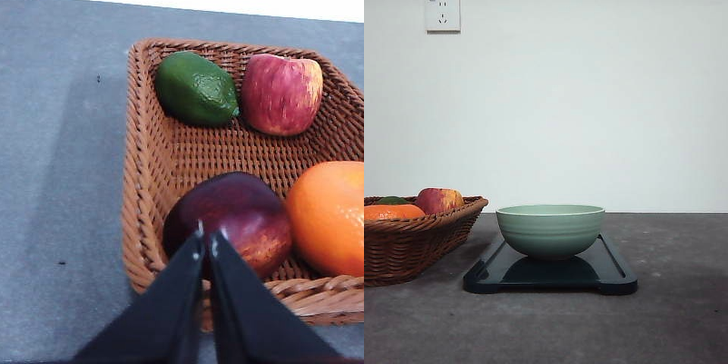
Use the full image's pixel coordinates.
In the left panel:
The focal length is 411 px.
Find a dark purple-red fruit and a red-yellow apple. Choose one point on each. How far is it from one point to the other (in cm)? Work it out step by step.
Dark purple-red fruit: pixel (232, 219), depth ≈ 20.0 cm
Red-yellow apple: pixel (281, 95), depth ≈ 33.6 cm
Difference across the image ≈ 9.0 cm
Depth difference = 33.6 - 20.0 = 13.6 cm
Straight-line distance = √(difference across the image² + depth difference²) = √(9.0² + 13.6²) = 16.3 cm
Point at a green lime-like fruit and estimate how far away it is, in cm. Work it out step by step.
Location: (196, 90)
Edge pixels: (156, 71), (238, 112)
Size in the image = √((238 - 156)² + (112 - 71)²) = 92 px
Physical size ≈ 8.2 cm
Distance from the camera = focal length × physical size / size in the image = 411 × 8.2 / 92 = 36.6 cm
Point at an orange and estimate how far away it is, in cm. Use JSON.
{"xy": [354, 218], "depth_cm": 21.5}
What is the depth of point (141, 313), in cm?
8.2
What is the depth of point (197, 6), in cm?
69.9
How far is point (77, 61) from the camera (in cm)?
48.1
